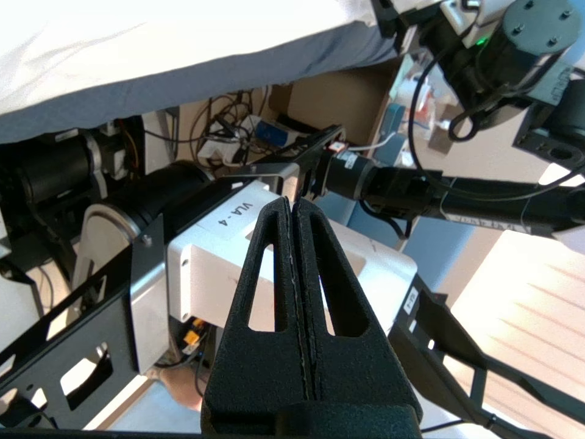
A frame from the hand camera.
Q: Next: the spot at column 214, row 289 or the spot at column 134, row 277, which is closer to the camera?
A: The spot at column 134, row 277.
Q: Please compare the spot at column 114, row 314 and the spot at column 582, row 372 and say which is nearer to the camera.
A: The spot at column 114, row 314.
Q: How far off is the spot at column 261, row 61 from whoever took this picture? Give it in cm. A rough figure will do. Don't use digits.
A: Forty-one centimetres.
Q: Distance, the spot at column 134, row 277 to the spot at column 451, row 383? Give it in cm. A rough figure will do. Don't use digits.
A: Thirty-four centimetres.
